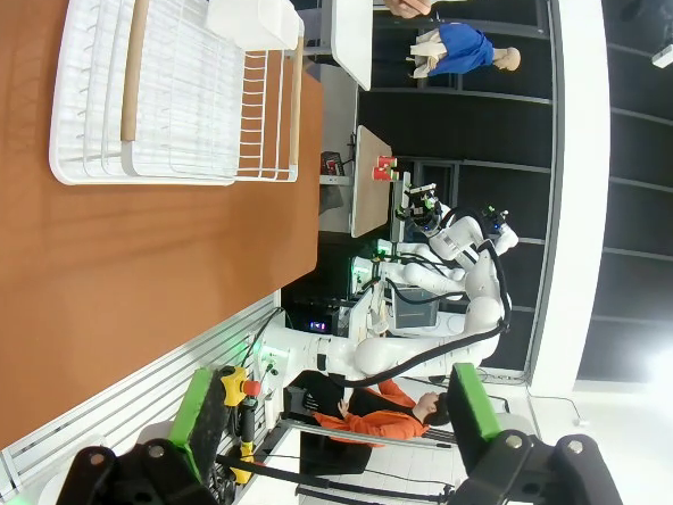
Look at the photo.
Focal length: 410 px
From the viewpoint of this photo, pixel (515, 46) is 4.24 m away.
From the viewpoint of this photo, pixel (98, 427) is 0.54 m away.
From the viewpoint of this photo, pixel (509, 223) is 4.67 m away.
